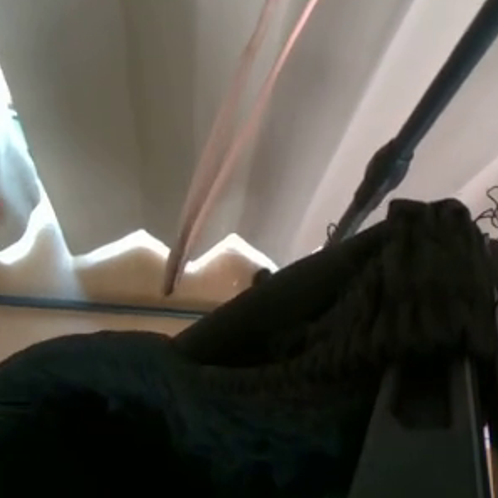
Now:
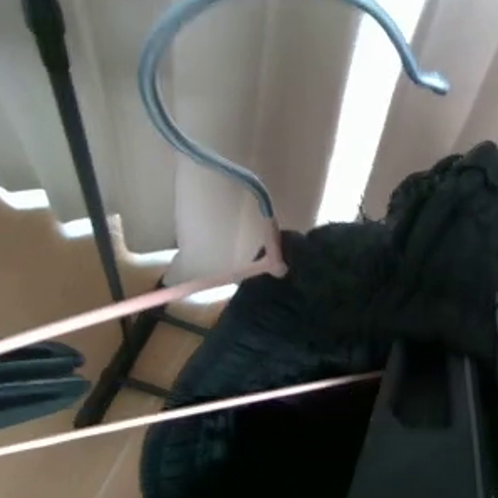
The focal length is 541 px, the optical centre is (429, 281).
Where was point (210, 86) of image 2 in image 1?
out of view
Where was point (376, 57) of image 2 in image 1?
out of view
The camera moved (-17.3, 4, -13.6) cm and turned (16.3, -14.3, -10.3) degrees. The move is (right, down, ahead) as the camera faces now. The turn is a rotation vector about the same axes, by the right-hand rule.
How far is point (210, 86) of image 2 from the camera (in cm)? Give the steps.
In image 1: out of view, so can't triangulate
Depth ≈ 80.5 cm
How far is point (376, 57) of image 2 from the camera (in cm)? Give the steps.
In image 1: out of view, so can't triangulate
Depth ≈ 73.6 cm
